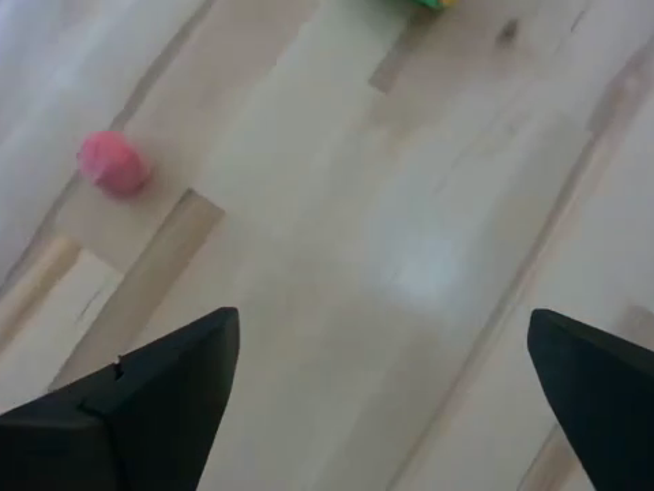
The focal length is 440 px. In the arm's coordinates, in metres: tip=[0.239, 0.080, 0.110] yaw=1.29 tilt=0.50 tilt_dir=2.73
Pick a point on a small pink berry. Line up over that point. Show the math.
Small pink berry: pixel (112, 162)
Where the gripper would land: (350, 321)
Gap right in the image ~ -0.114 m
Gap up in the image ~ 0.074 m
Image right, in the arm's axes = (cos(yaw), sin(yaw)) = (cos(1.29), sin(1.29)) = (0.277, 0.961)
Image up, in the arm's axes = (-sin(yaw), cos(yaw)) = (-0.961, 0.277)
Move = gap right * image right + gap up * image up = -0.114 * (0.277, 0.961) + 0.074 * (-0.961, 0.277) = (-0.103, -0.089) m
Goal = tip + move = (0.239, 0.080) + (-0.103, -0.089) = (0.136, -0.009) m
Length of the move = sqrt((-0.103)**2 + (-0.089)**2) = 0.136 m
Lined up to begin with (within 0.02 m)? 0.136 >= 0.02, so no
